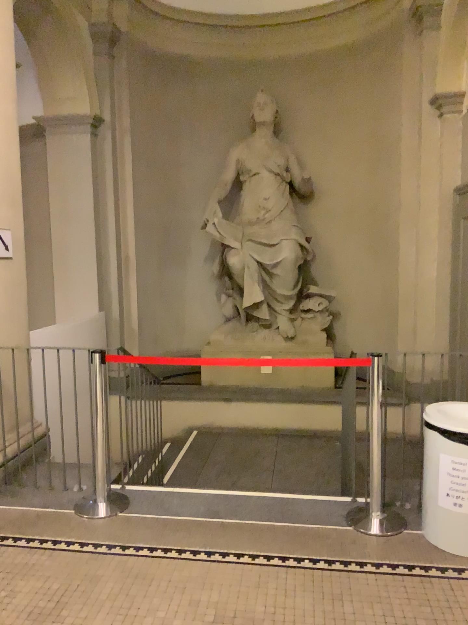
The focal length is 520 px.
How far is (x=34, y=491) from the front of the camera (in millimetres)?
3479

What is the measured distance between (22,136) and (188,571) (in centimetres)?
338

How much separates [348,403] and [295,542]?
3.11 ft

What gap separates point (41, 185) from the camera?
14.5 feet

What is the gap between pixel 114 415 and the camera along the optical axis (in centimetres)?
364

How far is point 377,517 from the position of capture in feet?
10.00

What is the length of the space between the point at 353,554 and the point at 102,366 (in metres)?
1.84

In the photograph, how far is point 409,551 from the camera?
9.01ft

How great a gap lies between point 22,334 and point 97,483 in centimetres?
138

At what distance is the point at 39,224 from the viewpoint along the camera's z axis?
14.3 ft

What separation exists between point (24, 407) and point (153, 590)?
1987 mm

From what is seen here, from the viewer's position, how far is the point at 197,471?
4.91 meters

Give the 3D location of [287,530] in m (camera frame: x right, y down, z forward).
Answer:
(0.32, 1.30, 3.01)

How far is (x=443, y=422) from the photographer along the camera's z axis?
274cm

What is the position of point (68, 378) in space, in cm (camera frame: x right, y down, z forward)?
(-113, 50, 355)

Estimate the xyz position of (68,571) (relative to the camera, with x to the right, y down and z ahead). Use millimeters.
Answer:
(-841, 1354, 2639)

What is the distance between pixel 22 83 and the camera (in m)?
4.16
